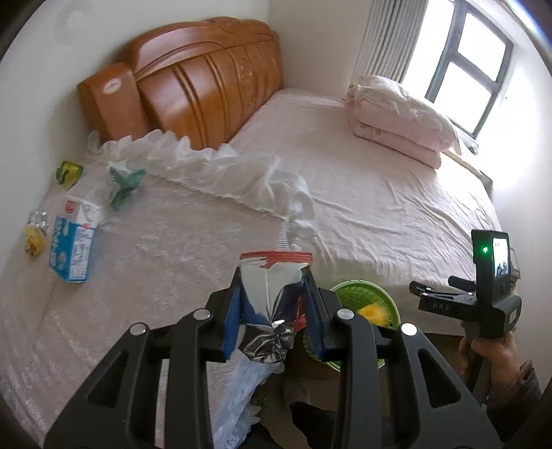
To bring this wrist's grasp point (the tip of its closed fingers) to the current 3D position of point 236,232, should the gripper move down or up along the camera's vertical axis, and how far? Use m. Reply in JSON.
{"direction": "up", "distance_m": 0.026}

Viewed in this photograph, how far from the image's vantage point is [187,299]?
0.210 m

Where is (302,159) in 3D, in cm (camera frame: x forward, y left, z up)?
(88.6, -13.2, 28.7)

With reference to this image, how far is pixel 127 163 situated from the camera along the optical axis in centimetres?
32.6

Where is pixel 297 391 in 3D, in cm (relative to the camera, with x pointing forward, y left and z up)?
(74.7, -11.4, -75.3)

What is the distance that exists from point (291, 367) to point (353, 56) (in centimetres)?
194.4

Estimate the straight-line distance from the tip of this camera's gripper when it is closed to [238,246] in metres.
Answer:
0.129

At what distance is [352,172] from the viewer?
0.879m

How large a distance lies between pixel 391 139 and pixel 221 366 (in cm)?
128.1

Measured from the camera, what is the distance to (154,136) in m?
0.342

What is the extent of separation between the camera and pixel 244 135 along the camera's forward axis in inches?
37.40

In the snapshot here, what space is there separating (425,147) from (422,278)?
85.1 centimetres

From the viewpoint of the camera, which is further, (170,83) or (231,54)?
(231,54)

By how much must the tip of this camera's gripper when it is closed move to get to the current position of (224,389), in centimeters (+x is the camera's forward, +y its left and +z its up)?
(2.9, 4.7, -12.6)

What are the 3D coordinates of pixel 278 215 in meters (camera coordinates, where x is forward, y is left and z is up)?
(0.282, -0.008, 0.014)

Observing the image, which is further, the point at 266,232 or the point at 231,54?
the point at 231,54

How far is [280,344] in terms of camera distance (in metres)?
0.094

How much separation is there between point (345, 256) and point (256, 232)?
0.439 meters

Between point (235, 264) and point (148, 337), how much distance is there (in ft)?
0.586

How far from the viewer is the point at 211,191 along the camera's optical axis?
295mm

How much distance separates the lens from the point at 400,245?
66.9 centimetres

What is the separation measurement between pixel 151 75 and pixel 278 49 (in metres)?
1.190

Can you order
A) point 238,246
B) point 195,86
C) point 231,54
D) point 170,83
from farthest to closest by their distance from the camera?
point 231,54 → point 195,86 → point 170,83 → point 238,246

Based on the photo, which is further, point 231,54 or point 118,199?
point 231,54

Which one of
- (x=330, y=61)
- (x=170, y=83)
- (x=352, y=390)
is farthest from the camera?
(x=330, y=61)

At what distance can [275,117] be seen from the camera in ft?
3.566

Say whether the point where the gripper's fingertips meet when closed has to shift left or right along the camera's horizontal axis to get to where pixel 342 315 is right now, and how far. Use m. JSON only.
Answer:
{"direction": "right", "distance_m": 0.027}
